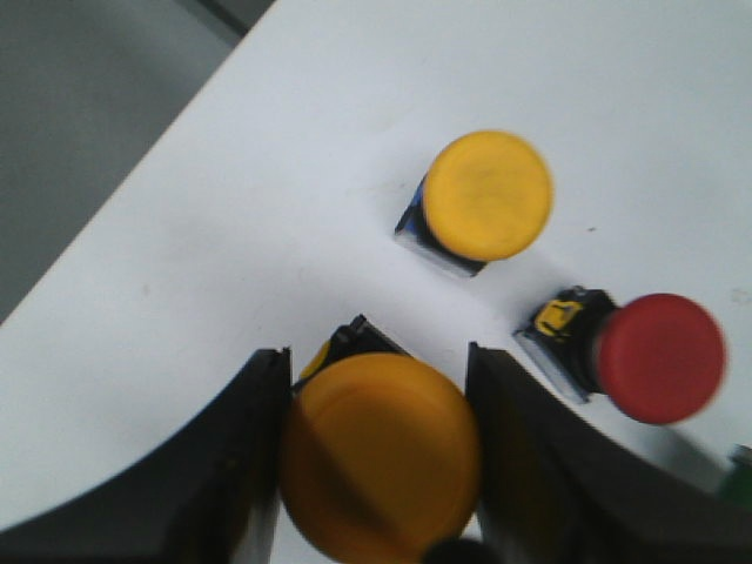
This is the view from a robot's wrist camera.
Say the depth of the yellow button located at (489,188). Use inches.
6.5 in
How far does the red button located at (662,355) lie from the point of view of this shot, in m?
0.162 m
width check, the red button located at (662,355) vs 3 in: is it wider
no
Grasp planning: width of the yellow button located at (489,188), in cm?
3.8 cm
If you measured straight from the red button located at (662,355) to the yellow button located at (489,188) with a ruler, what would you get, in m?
0.067 m
